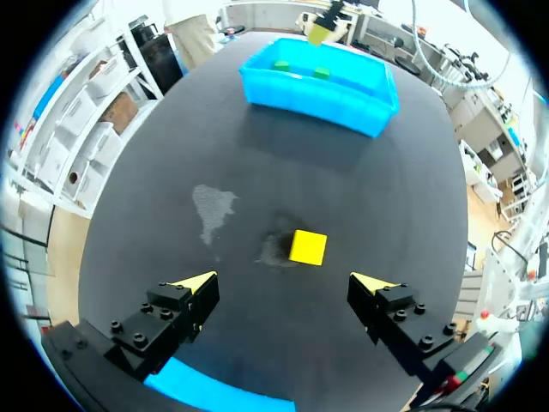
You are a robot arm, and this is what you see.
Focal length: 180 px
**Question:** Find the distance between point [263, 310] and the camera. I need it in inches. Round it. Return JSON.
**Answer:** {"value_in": 7}

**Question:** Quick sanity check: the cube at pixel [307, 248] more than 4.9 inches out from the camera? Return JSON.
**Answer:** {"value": true}

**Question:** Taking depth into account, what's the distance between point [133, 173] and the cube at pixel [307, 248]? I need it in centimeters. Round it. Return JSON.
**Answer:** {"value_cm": 30}

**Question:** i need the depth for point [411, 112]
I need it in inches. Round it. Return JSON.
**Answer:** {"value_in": 11}

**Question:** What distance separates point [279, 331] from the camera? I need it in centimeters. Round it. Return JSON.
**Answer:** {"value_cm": 17}

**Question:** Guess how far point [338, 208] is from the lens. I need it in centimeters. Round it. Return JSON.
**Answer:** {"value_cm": 21}

